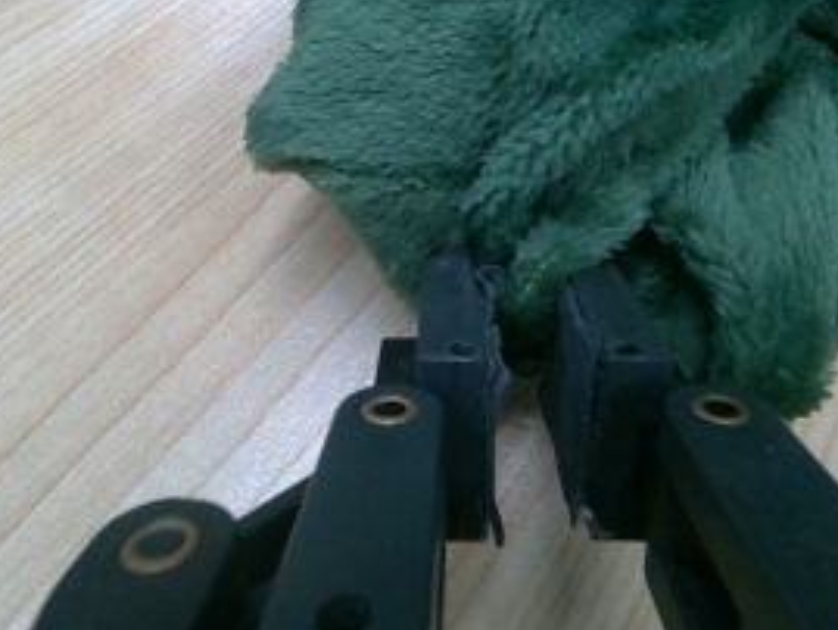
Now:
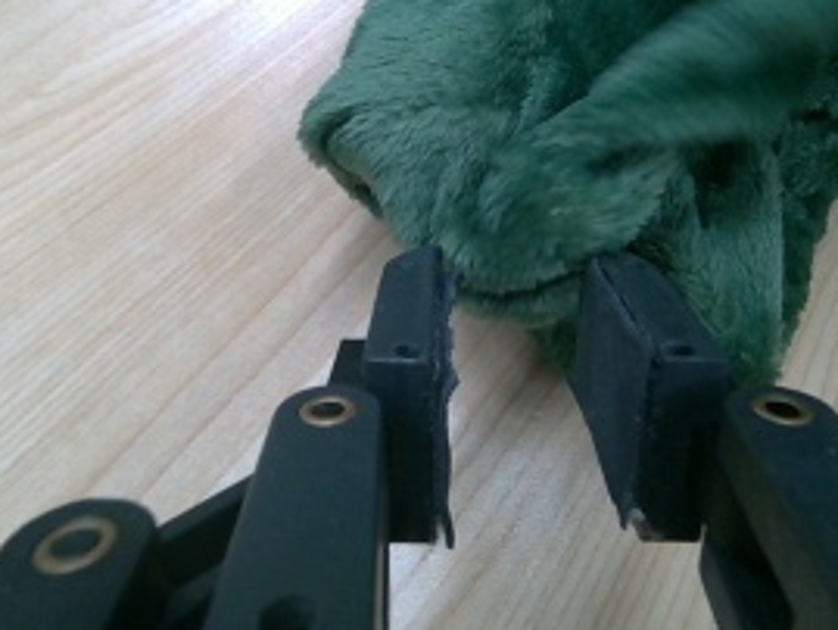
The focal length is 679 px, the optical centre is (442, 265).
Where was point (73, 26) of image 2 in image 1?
out of view
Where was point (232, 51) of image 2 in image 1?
out of view
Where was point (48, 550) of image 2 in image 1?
on the gripper
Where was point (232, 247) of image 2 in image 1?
[150, 205]
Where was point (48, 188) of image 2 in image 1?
out of view
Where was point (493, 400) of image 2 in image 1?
hidden
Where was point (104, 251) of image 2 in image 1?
out of view
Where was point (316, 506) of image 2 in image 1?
on the gripper
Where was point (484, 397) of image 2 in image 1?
hidden
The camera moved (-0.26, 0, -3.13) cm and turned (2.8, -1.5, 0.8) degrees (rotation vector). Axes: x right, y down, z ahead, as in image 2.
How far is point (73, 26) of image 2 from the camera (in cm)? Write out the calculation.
In image 1: out of view, so can't triangulate
Depth by eye ~ 20.7 cm
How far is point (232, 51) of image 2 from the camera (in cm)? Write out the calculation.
In image 1: out of view, so can't triangulate
Depth by eye ~ 19.9 cm
